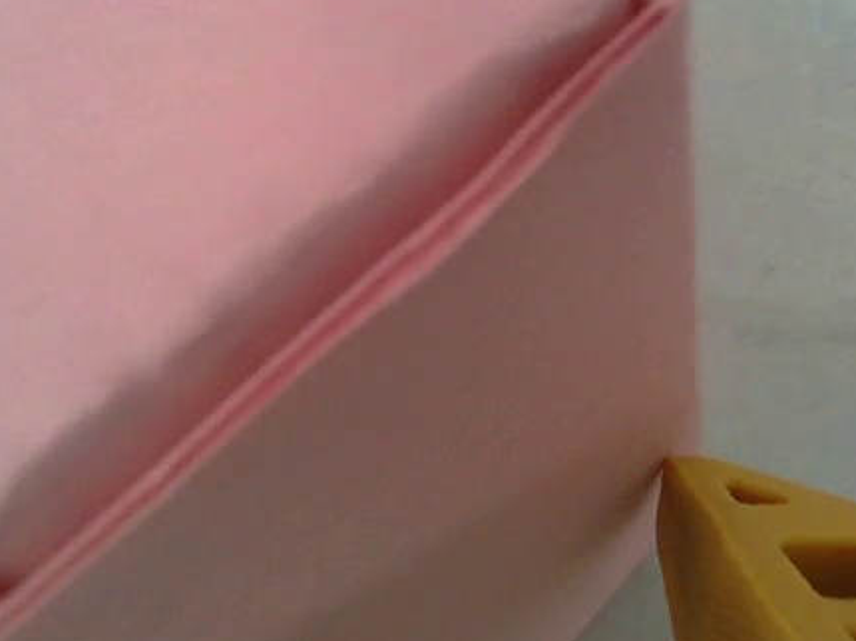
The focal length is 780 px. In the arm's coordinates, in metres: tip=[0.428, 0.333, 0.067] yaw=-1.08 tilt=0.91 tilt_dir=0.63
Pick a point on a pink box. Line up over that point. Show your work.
Pink box: at (273, 265)
Going straight down, the gripper lands at: (539, 528)
Gap right in the picture ≈ -0.008 m
Gap up in the picture ≈ 0.013 m
Picture right, in the arm's axes = (cos(yaw), sin(yaw)) = (cos(-1.08), sin(-1.08)) = (0.471, -0.882)
Picture up, in the arm's axes = (-sin(yaw), cos(yaw)) = (0.882, 0.471)
Move = gap right × picture right + gap up × picture up = -0.008 × (0.471, -0.882) + 0.013 × (0.882, 0.471) = (0.008, 0.013) m
Goal = tip + move = (0.428, 0.333) + (0.008, 0.013) = (0.436, 0.346) m
Length of the move = √(0.008² + 0.013²) = 0.015 m
Lined up already (within 0.02 m)? 0.015 < 0.02, so yes
